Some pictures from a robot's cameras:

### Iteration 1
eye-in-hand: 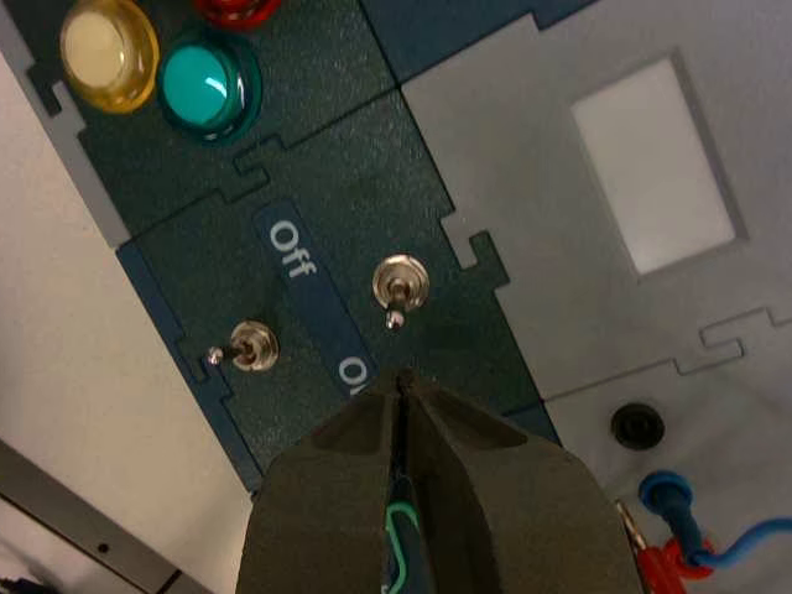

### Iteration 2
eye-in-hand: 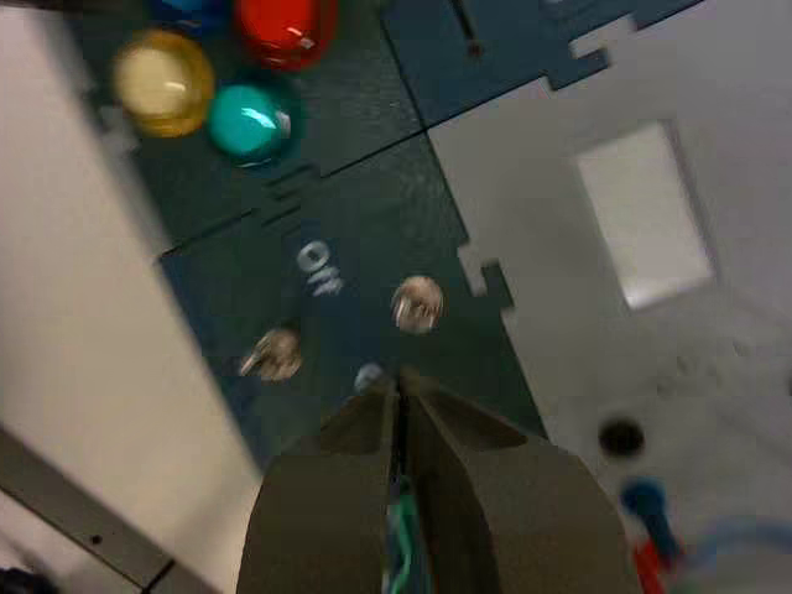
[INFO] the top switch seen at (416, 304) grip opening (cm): 1.7
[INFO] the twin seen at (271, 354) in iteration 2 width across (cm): 2.0
